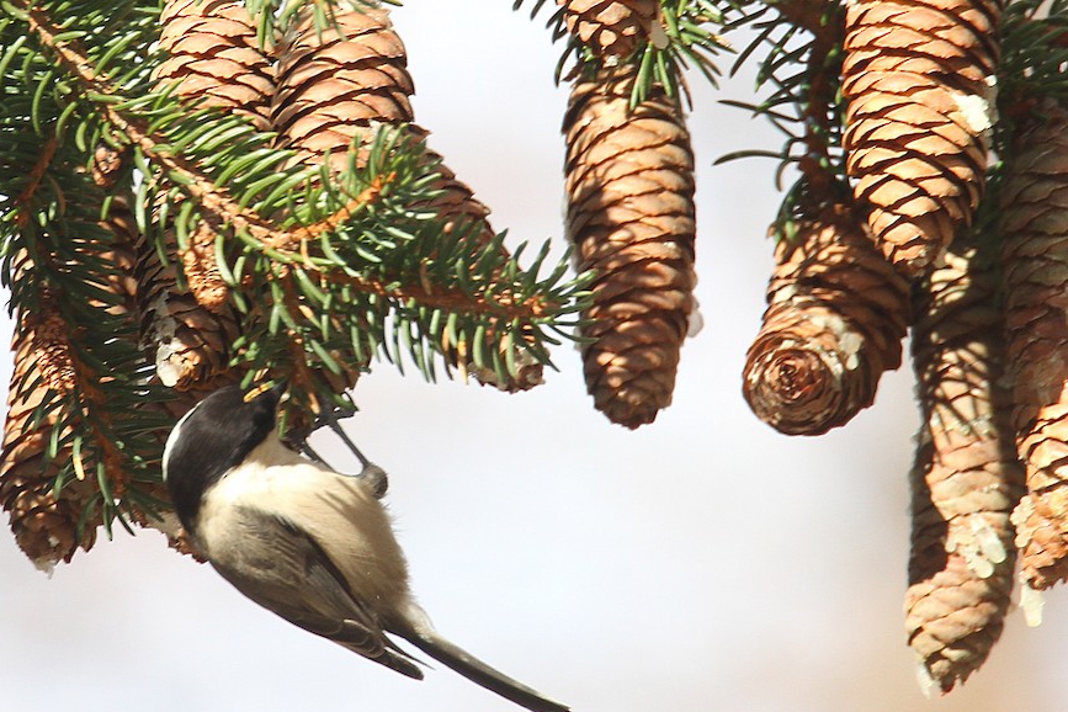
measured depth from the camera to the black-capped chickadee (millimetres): 622
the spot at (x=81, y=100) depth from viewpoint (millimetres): 470
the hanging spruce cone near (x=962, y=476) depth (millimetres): 495
